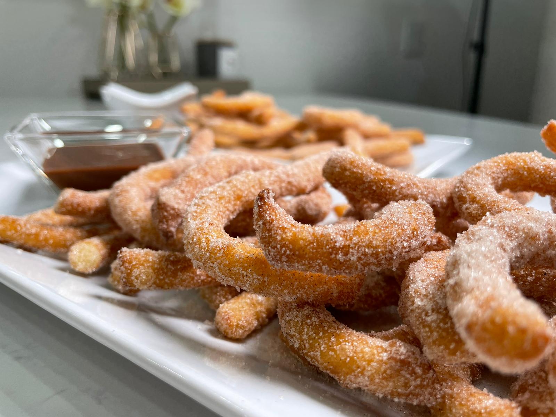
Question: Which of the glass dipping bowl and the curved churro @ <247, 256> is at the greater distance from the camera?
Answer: the glass dipping bowl

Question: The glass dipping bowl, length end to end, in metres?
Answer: 0.096 m

